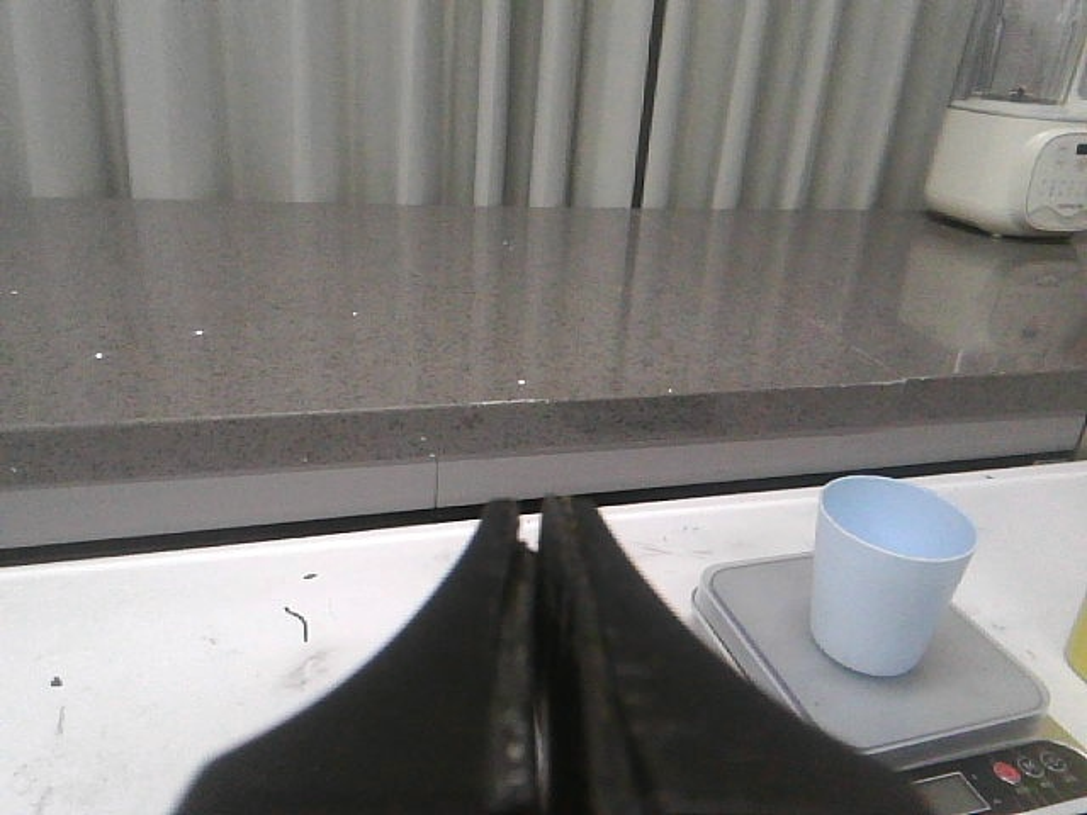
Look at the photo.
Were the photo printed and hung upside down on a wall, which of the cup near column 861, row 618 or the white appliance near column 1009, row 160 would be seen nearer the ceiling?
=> the cup
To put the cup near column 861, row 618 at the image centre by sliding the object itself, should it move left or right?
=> left
